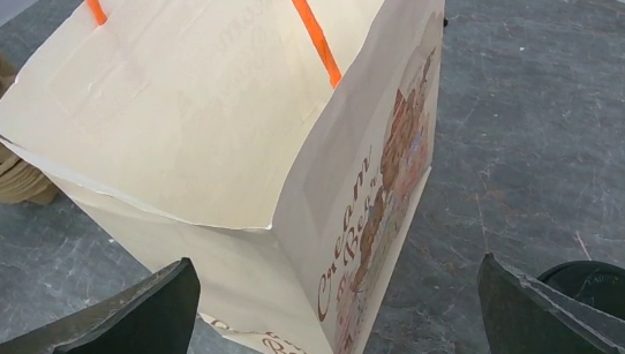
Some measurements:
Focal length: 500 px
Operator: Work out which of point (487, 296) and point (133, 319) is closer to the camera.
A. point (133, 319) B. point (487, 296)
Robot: A
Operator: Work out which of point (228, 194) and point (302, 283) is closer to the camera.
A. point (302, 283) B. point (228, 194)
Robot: A
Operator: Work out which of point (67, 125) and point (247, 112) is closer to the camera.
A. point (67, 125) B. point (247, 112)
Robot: A
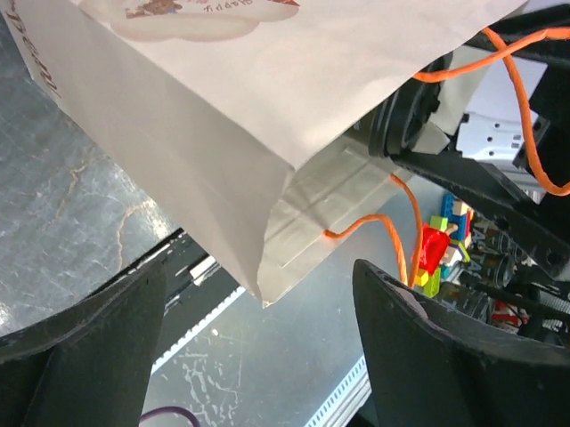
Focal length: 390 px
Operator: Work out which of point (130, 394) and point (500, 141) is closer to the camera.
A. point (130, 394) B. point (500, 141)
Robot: A
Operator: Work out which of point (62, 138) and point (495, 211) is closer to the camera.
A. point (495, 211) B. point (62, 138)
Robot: A
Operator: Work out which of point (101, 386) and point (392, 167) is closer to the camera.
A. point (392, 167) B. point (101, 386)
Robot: B
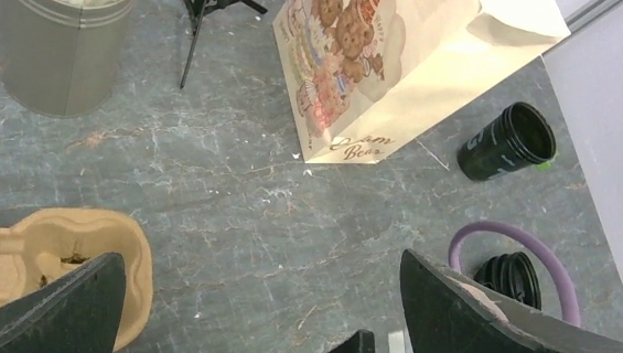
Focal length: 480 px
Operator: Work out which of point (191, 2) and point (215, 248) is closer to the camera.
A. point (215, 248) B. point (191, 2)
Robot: A
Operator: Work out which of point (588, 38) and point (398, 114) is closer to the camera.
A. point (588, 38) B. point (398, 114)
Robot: B
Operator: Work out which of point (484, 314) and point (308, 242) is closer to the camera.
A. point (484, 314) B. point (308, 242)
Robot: A
